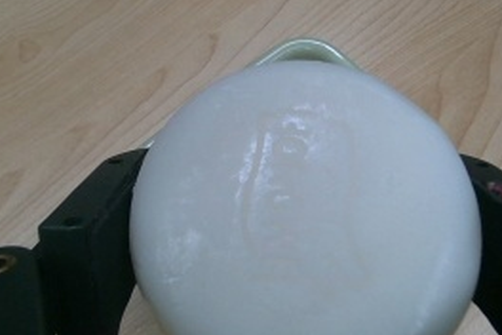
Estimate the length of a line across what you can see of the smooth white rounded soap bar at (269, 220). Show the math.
Actual size ≈ 6.1 cm
Endpoints: (132, 220), (478, 220)
Size in pixels = 478 - 132 = 346 px
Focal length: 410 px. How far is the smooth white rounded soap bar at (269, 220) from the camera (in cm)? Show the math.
Distance = focal length · actual size / size in pixels = 410 · 6.1 / 346 = 7.2 cm
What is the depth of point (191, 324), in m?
0.07
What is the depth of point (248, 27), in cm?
22.2
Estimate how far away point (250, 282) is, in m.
0.07
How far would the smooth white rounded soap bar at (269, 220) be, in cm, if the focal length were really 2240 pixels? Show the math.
Distance = focal length · actual size / size in pixels = 2240 · 6.1 / 346 = 39.5 cm
